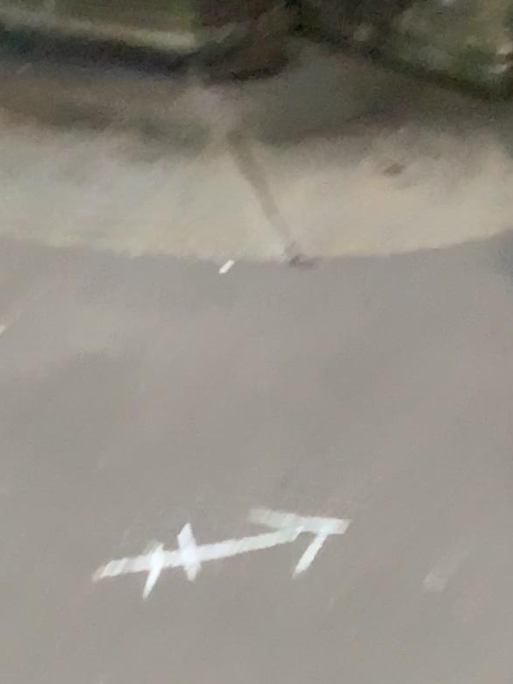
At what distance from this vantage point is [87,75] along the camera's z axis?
4123 mm

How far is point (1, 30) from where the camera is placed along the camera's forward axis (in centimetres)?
439

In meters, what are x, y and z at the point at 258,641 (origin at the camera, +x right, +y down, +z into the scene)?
(0.00, 0.45, 2.09)

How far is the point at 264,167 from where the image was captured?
12.0ft

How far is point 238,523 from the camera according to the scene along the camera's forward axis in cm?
234

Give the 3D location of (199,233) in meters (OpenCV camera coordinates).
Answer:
(-0.14, -0.26, 3.30)

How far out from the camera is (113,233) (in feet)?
10.7

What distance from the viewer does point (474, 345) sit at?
298 centimetres

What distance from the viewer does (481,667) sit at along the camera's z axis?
83.2 inches

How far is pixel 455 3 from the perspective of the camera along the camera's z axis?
13.7ft

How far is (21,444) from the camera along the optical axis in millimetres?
2471

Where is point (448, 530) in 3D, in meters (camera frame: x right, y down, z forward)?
(0.32, 0.32, 2.40)
